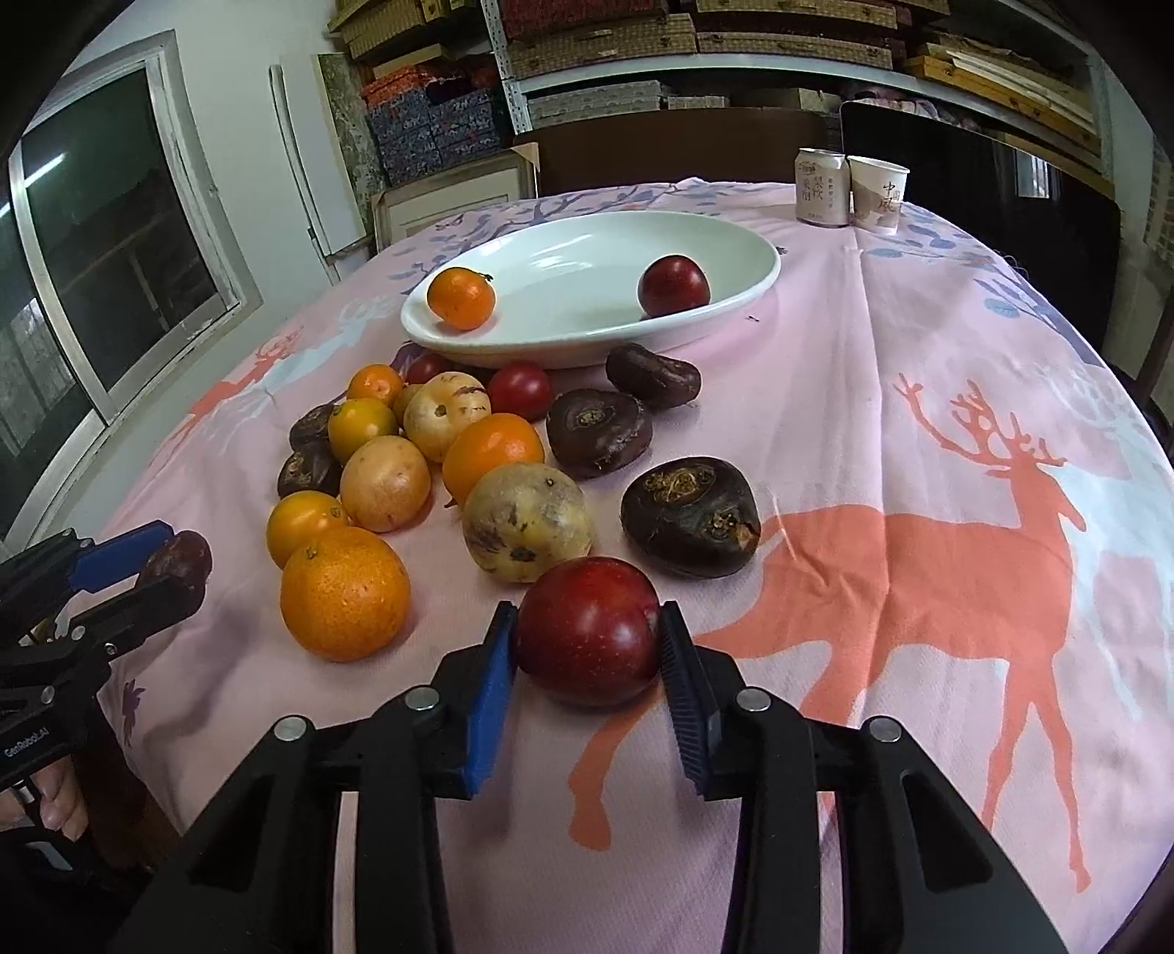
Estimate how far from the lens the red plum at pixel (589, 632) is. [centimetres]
9.9
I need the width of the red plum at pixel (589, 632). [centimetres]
3.5
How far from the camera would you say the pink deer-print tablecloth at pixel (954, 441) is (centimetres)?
15.4
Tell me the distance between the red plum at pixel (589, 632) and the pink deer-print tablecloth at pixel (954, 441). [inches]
7.2
